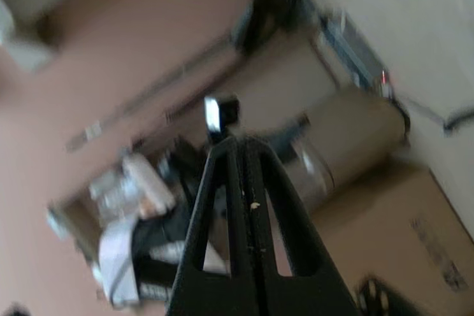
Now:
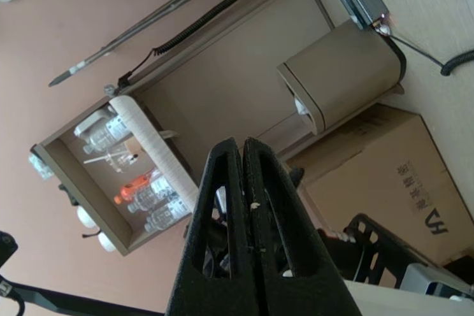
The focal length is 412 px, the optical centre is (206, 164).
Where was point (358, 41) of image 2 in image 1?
[361, 99]
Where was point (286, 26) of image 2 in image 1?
[292, 86]
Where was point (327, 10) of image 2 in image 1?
[330, 70]
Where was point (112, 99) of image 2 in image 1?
[125, 158]
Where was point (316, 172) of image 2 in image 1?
[329, 225]
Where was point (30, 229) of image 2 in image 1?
[45, 288]
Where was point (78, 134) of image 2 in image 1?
[93, 194]
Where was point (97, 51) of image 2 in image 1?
[112, 114]
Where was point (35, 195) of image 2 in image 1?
[51, 254]
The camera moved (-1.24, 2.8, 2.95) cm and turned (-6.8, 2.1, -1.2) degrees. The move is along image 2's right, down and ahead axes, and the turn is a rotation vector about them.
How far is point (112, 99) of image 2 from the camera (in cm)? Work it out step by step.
Same point in image 1: (125, 158)
Lens distortion: small
Without the rotation = (125, 158) rotated by (6.8, -2.1, 1.2) degrees = (109, 107)
Parallax in y = 107 − 99 = 8 px, too small to triangulate
Depth ≈ 124.4 cm
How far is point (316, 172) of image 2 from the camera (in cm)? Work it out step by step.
Same point in image 1: (329, 225)
Lens distortion: small
Without the rotation = (329, 225) rotated by (6.8, -2.1, 1.2) degrees = (311, 178)
Parallax in y = 178 − 172 = 6 px, too small to triangulate
Depth ≈ 138.3 cm
